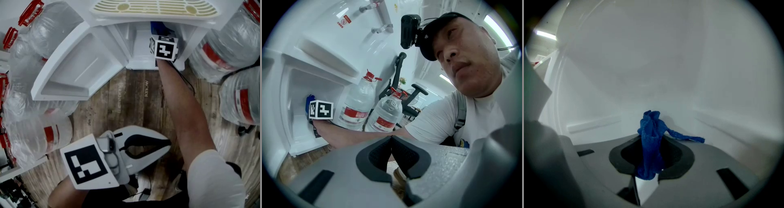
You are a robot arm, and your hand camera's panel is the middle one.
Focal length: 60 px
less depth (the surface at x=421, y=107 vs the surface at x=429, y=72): The surface at x=429, y=72.
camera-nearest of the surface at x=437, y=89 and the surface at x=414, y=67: The surface at x=414, y=67.
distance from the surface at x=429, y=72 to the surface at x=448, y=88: 6.3 feet.
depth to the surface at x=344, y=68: 0.5 feet.
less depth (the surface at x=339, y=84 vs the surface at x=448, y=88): The surface at x=339, y=84.
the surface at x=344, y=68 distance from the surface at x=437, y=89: 17.4 feet.
